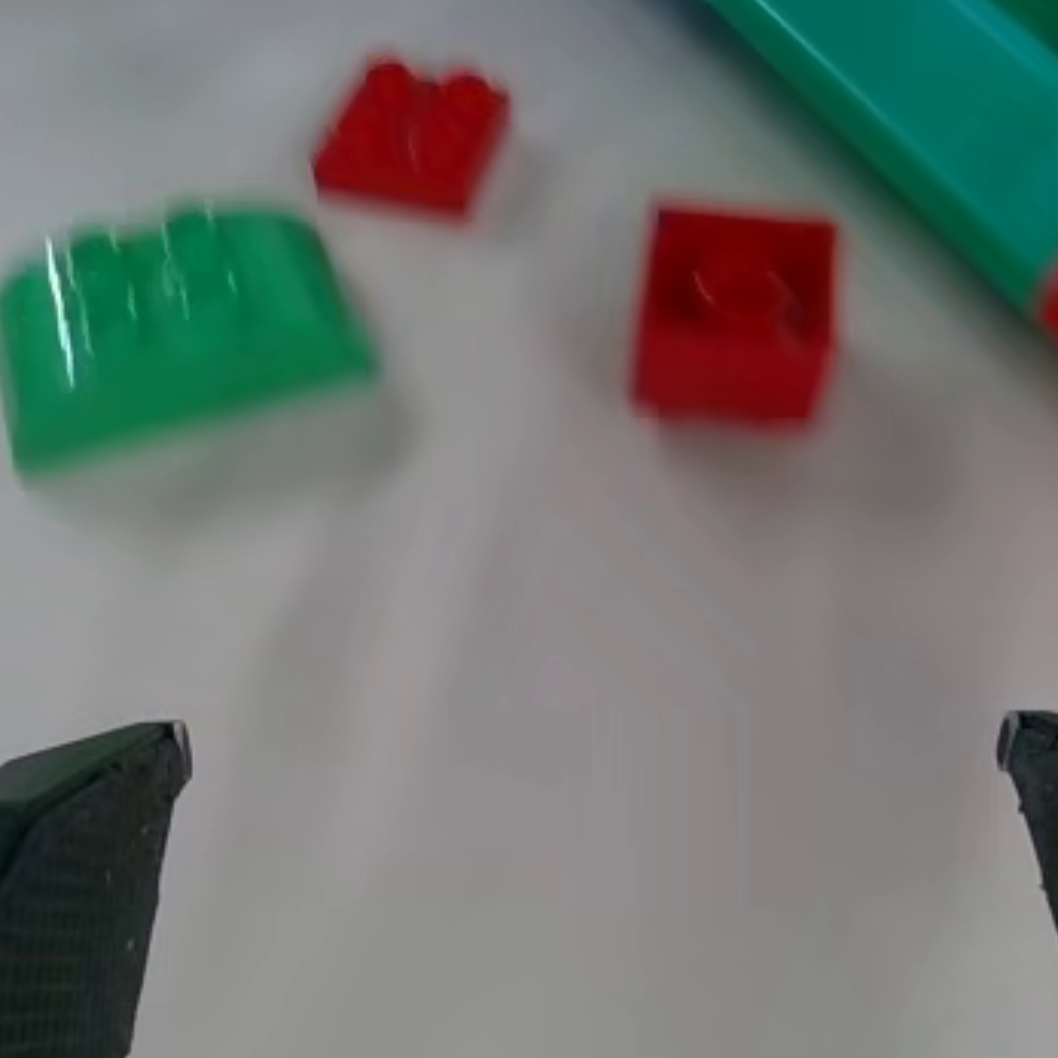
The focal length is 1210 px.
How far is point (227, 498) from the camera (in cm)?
20.9
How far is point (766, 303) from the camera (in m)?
0.20
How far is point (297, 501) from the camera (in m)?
0.21
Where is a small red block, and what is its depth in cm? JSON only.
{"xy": [416, 141], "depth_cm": 23.3}
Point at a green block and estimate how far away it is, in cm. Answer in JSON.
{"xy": [205, 312], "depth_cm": 20.3}
